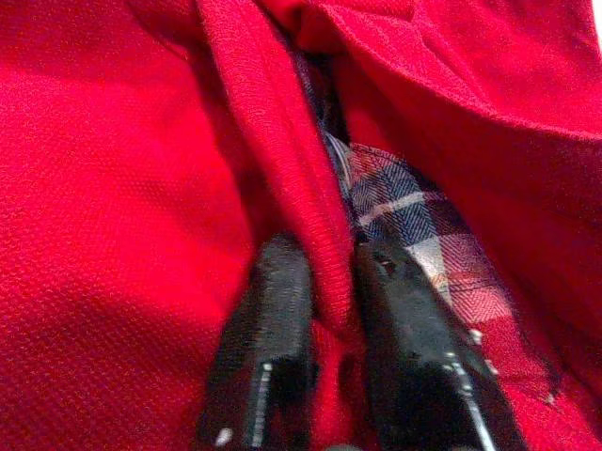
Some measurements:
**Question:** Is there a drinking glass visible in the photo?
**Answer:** No, there is not.

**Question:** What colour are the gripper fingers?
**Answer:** Black.

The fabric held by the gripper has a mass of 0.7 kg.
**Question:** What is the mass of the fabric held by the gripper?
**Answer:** The fabric held by the gripper has a mass of 0.7 kg.

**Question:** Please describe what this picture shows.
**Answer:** The picture shows a close view of a red fabric garment with a plaid inner section, with a fold of the cloth between two black gripper fingers.

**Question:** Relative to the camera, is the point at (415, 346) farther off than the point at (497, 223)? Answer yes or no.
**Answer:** No.

